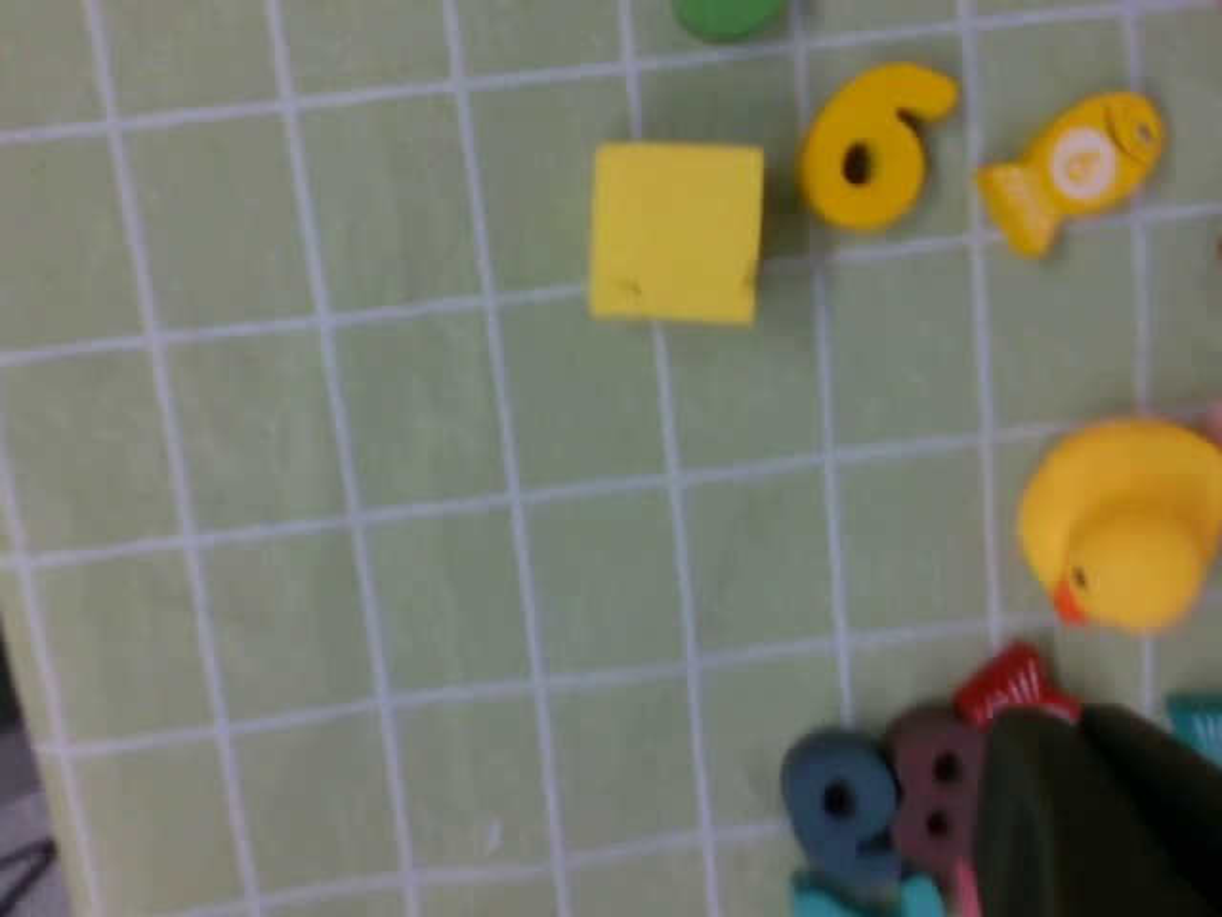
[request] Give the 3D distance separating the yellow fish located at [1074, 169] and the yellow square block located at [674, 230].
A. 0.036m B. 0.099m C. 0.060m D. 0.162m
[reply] B. 0.099m
